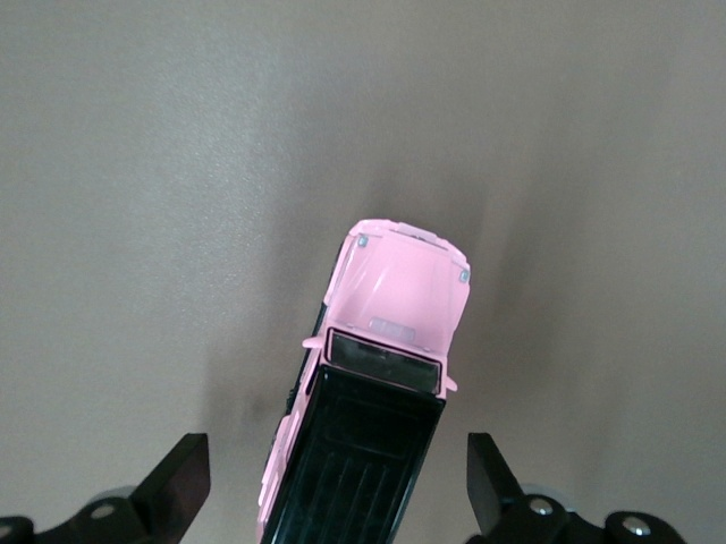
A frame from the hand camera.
How much distance separates the camera from the pink hood at pixel (399, 291) in cm?
15.4 centimetres
Estimate depth: the surface at (279, 447). [cm]
16.5 centimetres
is the surface at (344, 111) closer than 9 centimetres to the camera
no
If I'm looking through this camera, how far away is the surface at (264, 427) in cm?
18.8 centimetres
